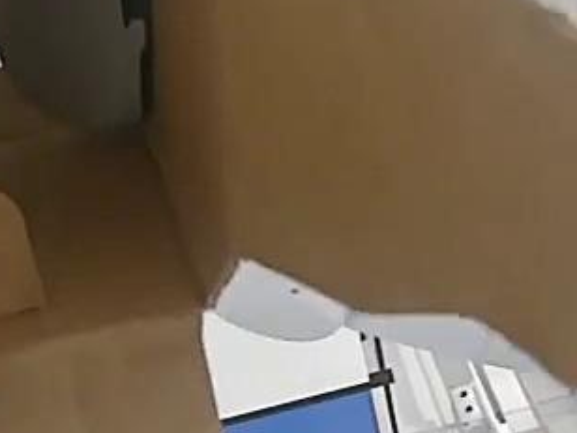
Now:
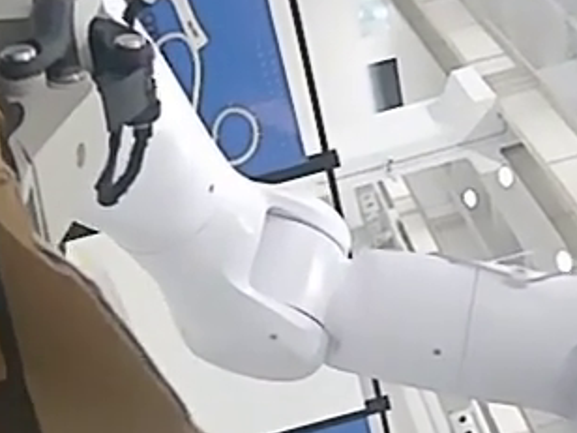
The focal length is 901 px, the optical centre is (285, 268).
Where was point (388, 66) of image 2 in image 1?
hidden
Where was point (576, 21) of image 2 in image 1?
out of view
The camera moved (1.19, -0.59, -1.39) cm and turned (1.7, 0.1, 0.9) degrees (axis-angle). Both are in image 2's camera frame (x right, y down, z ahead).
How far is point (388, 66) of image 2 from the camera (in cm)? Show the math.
Same point in image 1: hidden, so can't triangulate
Depth ≈ 664.5 cm
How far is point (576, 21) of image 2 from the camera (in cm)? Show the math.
Same point in image 1: out of view, so can't triangulate
Depth ≈ 633.9 cm
